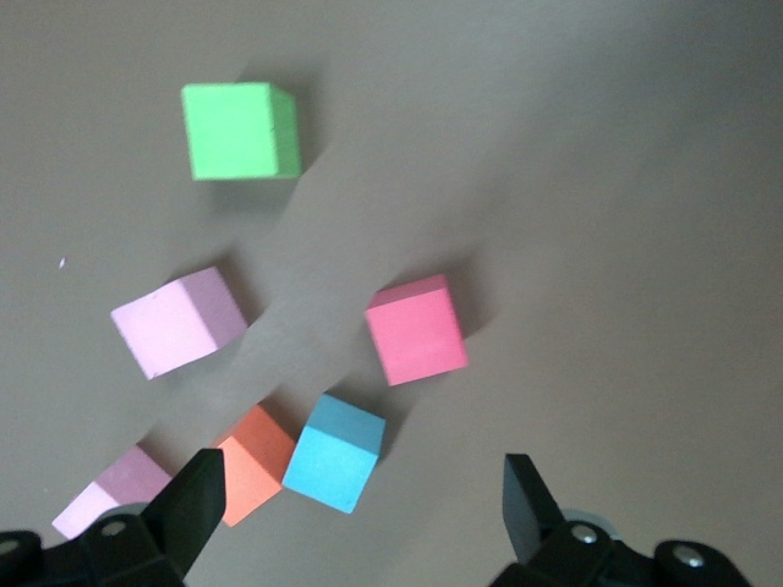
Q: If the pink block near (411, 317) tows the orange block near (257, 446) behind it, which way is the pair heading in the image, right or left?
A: Right
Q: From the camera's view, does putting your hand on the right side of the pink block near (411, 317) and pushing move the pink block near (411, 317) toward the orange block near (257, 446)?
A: Yes
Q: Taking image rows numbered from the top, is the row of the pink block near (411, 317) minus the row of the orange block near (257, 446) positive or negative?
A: Negative
